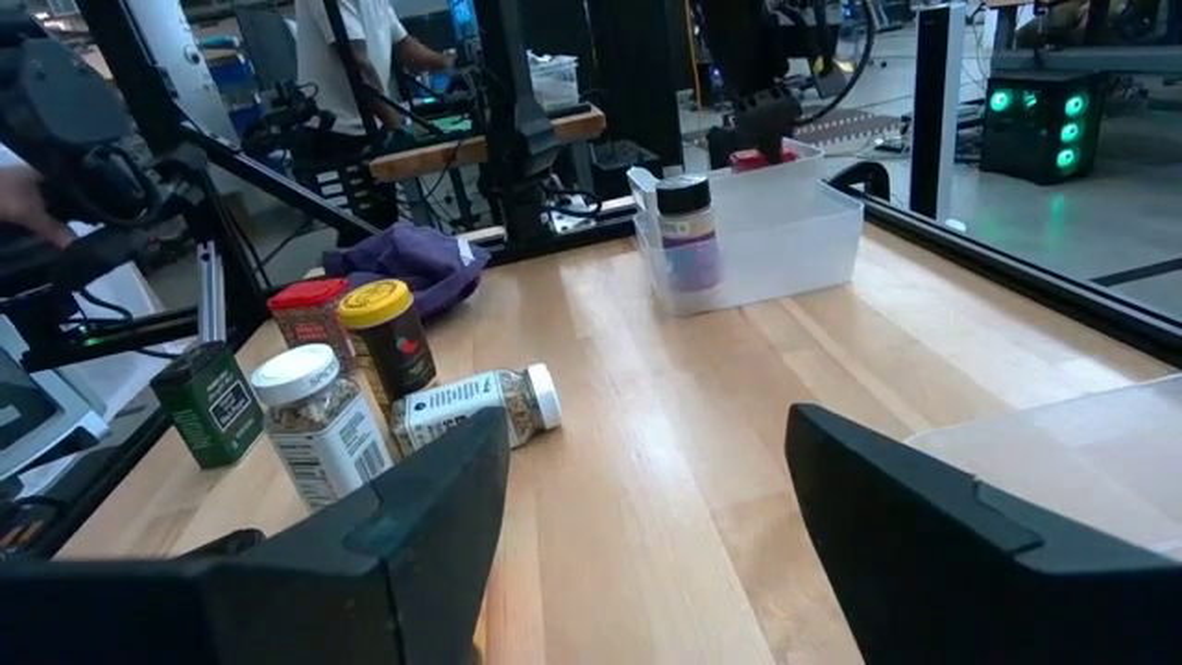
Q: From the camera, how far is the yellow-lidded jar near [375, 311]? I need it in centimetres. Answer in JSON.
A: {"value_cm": 39.7}
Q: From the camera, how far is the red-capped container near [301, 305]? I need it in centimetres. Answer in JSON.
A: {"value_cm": 53.7}
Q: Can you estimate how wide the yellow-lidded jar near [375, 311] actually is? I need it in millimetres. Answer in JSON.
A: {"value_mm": 46}
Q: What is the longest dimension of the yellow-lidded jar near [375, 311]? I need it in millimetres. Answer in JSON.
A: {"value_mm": 81}
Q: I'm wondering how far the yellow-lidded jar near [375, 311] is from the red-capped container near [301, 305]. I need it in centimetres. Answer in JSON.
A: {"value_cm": 18.4}
